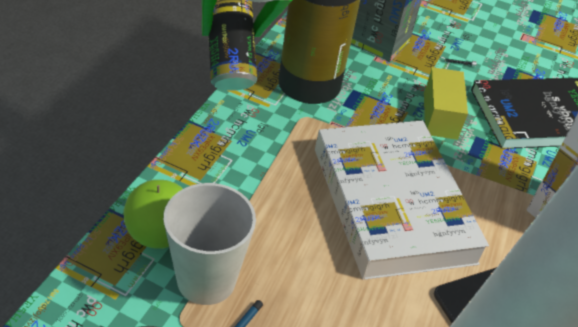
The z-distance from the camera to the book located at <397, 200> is 84 cm.
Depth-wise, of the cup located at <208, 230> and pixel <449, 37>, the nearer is the cup located at <208, 230>.
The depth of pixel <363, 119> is 98 cm.
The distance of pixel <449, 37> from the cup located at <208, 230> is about 56 cm.
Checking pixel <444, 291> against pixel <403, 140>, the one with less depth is pixel <444, 291>.
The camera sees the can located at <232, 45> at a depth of 82 cm.
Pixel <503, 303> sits 40 cm from the camera.
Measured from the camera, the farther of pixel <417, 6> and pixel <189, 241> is pixel <417, 6>.
